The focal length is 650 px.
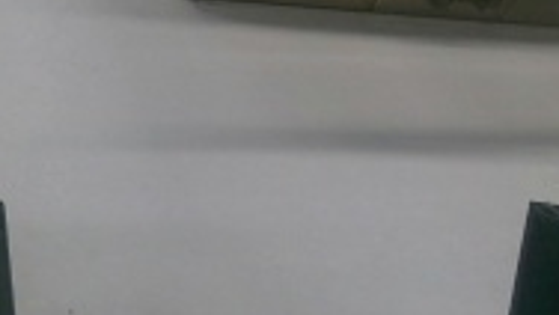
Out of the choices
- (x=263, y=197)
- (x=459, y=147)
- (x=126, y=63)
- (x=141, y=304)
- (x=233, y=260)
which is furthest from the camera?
(x=459, y=147)

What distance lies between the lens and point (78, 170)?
170mm

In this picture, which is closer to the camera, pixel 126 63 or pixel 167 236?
pixel 167 236

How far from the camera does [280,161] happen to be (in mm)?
202

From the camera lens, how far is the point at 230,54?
0.238 m

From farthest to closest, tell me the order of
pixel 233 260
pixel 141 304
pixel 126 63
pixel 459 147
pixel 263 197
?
pixel 459 147, pixel 126 63, pixel 263 197, pixel 233 260, pixel 141 304

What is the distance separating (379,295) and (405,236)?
0.090ft

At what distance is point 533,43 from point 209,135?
19.3cm

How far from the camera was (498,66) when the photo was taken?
29.8cm

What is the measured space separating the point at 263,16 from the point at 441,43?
0.083 metres

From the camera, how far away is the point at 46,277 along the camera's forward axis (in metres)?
0.142

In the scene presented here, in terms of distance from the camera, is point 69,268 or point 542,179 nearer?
point 69,268

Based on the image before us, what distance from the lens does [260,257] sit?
16.9 centimetres

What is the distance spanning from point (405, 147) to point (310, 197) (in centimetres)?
5.1

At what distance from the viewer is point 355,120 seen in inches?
9.17

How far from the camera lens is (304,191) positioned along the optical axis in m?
0.195

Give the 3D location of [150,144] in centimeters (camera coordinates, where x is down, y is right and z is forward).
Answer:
(-0.4, -3.8, 18.8)

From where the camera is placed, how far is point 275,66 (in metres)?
0.241

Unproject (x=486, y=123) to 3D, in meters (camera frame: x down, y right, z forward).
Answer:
(-0.012, 0.077, 0.260)

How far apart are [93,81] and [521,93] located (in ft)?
0.589

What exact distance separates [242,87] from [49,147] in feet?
0.246

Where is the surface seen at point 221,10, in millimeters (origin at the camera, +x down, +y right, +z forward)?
(-57, -23, 258)
